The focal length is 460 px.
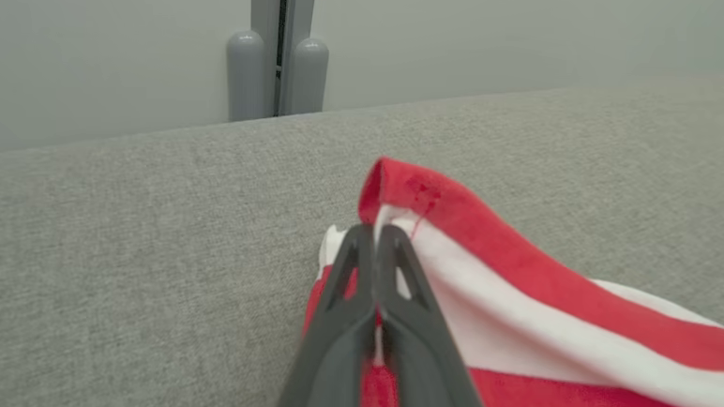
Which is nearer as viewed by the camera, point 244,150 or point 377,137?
point 244,150

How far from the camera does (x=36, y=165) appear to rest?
187mm

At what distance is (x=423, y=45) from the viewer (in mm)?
580

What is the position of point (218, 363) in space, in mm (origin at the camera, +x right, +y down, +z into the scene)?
(-42, 47, 138)

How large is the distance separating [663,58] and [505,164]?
77.5 centimetres

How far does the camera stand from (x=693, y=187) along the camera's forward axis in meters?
0.259

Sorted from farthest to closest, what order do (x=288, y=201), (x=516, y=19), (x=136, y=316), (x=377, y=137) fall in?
1. (x=516, y=19)
2. (x=377, y=137)
3. (x=288, y=201)
4. (x=136, y=316)

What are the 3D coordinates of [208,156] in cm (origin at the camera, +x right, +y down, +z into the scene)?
(-6.7, -2.1, 20.7)

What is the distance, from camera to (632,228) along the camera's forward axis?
0.714ft

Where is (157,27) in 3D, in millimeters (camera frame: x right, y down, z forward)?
(-197, -170, 453)

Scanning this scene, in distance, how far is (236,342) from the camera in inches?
5.65

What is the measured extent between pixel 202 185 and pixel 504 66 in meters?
0.580

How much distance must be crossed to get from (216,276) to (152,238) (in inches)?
1.13

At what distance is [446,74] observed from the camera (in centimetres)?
63.5

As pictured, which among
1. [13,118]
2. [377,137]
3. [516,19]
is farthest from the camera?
[516,19]

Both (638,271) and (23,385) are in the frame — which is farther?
(638,271)

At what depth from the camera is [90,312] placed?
14.3 centimetres

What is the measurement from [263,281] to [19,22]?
1.303 feet

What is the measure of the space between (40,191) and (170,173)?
0.150 ft

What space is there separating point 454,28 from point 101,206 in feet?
1.661

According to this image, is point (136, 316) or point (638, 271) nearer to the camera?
point (136, 316)

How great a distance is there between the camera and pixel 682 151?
28.7cm

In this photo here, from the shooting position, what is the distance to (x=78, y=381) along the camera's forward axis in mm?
128
